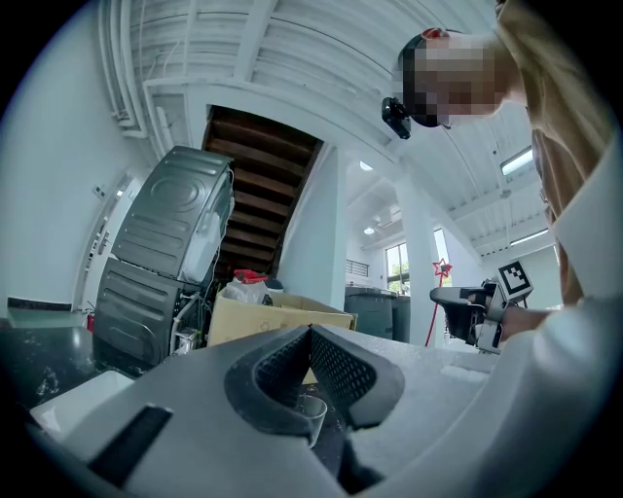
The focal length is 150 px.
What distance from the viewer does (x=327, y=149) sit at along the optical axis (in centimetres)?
158.6

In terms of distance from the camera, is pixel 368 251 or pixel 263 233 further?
pixel 368 251

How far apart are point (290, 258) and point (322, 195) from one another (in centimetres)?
97.0

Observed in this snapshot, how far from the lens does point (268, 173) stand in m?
1.663

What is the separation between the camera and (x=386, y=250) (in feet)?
16.172

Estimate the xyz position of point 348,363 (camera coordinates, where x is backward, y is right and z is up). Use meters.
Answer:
(-0.066, 0.019, -0.061)

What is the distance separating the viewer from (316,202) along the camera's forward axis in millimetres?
1541

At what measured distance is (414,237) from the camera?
128.6 centimetres

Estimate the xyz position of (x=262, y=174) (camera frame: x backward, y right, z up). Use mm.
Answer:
(-1690, -630, 956)

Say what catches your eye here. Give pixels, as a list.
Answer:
- star [443, 266]

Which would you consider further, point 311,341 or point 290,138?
point 290,138

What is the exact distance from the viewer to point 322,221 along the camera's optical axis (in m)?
1.264

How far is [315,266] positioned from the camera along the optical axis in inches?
45.55

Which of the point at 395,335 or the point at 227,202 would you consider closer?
the point at 227,202

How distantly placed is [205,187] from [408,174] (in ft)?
6.567

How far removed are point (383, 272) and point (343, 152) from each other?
439.8 cm

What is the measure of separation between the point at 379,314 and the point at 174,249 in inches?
56.81

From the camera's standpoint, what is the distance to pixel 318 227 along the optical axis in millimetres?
1315
